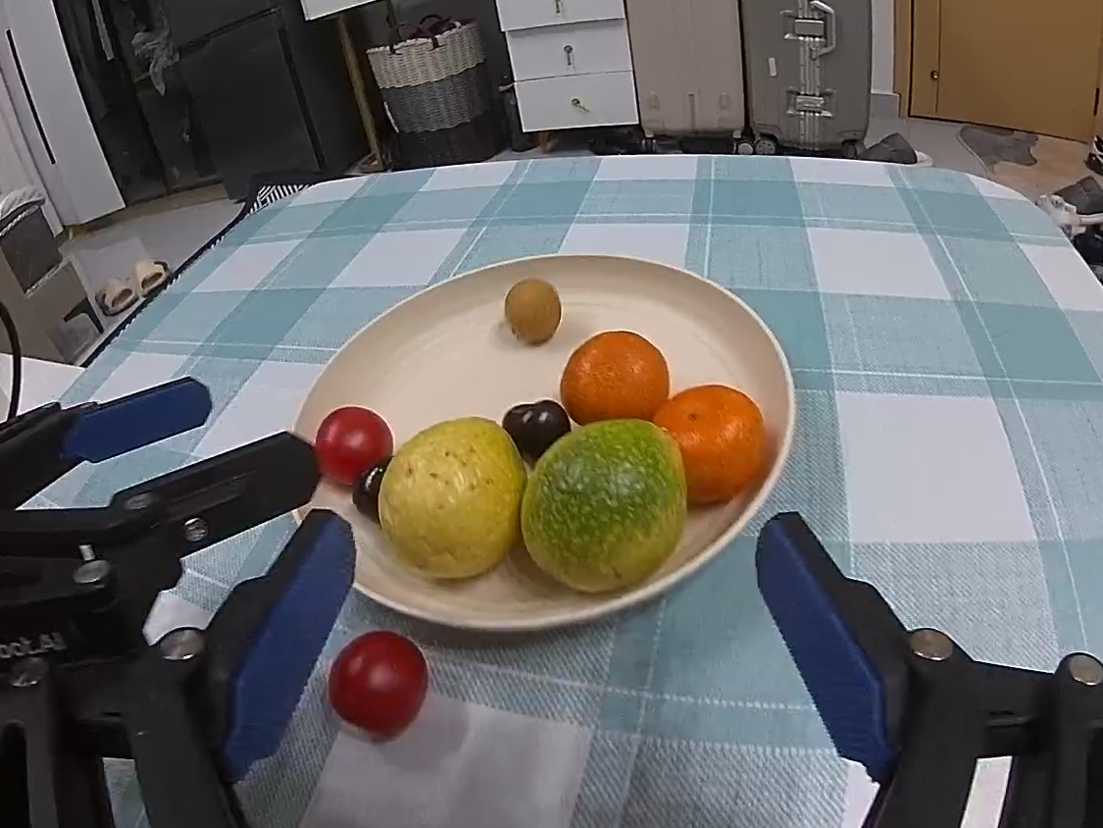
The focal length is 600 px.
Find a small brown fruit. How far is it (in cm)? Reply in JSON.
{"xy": [529, 301], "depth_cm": 27.2}
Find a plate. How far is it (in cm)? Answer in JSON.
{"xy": [442, 354], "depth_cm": 28.6}
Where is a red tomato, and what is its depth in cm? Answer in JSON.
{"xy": [377, 682], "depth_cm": 14.5}
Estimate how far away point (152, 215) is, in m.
2.33
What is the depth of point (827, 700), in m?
0.07
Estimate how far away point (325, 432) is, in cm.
21.8
